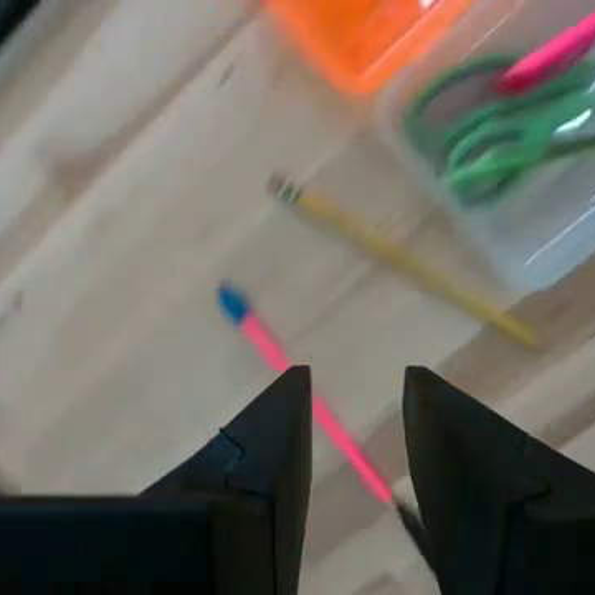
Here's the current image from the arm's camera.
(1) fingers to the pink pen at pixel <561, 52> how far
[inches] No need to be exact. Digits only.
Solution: 10
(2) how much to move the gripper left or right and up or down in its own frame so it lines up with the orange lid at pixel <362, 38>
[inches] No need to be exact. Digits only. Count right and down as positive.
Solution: (1, -4)
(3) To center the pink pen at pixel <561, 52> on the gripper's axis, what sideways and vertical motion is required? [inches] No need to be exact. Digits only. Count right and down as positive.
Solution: (5, -3)
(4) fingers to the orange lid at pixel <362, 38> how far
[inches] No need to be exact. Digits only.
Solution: 10
